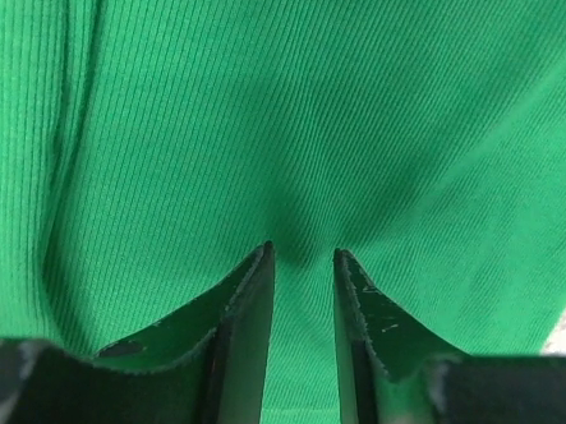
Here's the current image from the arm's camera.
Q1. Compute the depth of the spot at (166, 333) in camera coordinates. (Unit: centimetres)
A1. 8.4

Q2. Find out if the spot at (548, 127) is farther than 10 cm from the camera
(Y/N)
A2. Y

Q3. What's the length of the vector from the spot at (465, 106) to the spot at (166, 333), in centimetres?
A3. 9.9

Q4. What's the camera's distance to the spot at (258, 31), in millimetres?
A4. 115

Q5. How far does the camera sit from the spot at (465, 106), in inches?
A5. 5.3

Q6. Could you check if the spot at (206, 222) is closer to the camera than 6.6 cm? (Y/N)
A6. N

